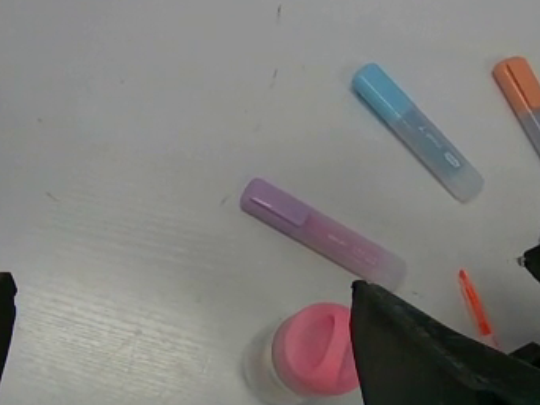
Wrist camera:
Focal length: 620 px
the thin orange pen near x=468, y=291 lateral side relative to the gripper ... right
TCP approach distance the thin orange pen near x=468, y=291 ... 14.7 cm
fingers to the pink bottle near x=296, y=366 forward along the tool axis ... 4.3 cm
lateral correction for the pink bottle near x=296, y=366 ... right
